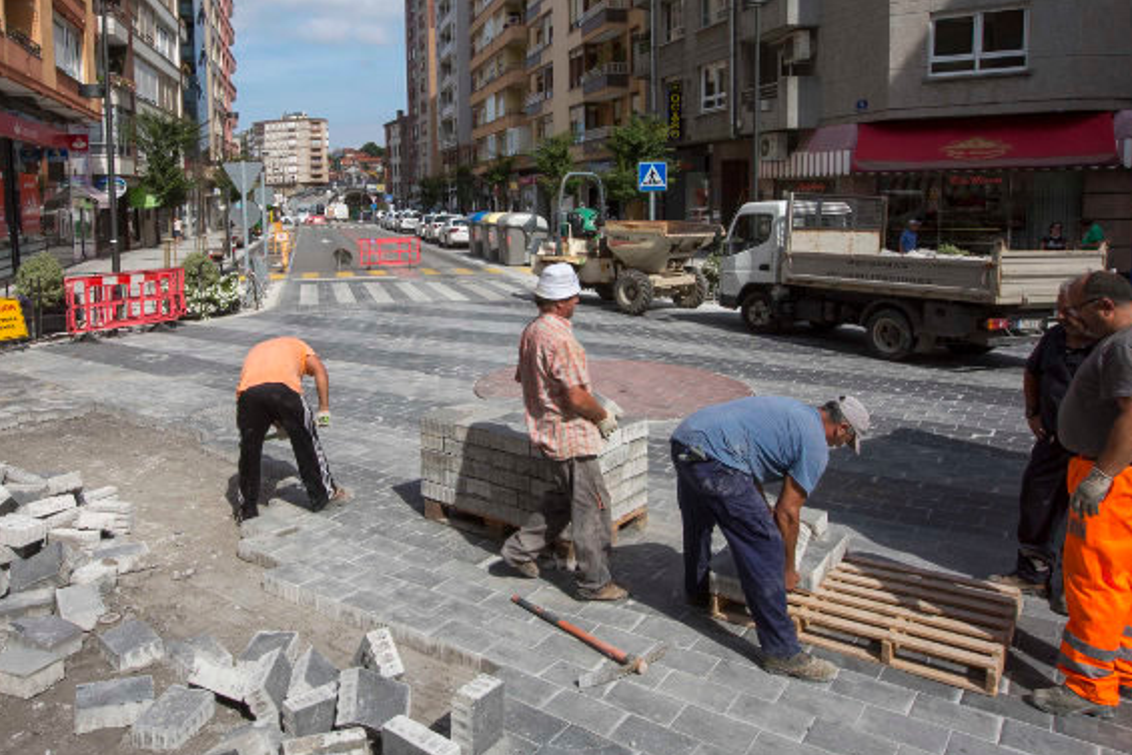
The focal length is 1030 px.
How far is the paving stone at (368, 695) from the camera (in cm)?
445.1
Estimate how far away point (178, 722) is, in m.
4.582
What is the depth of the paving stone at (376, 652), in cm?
491.0
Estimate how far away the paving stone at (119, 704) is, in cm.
469.9
